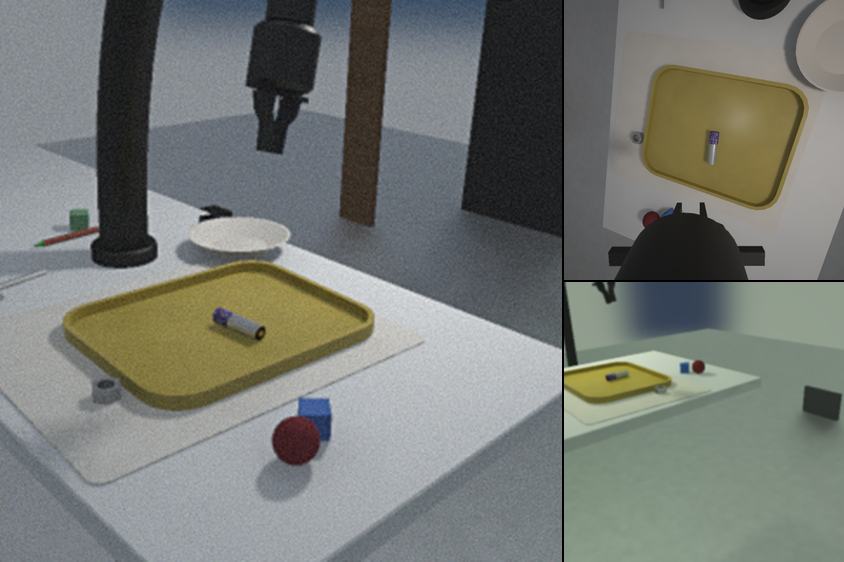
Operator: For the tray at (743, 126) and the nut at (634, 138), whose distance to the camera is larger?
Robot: The nut.
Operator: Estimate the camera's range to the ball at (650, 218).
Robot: 39.6 cm.
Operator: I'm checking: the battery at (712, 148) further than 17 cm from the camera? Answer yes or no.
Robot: Yes.
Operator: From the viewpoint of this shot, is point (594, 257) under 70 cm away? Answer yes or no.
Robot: No.
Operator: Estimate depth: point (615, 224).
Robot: 46.9 cm.
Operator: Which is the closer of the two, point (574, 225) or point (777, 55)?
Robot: Point (777, 55).
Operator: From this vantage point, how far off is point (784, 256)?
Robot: 36.5 cm.
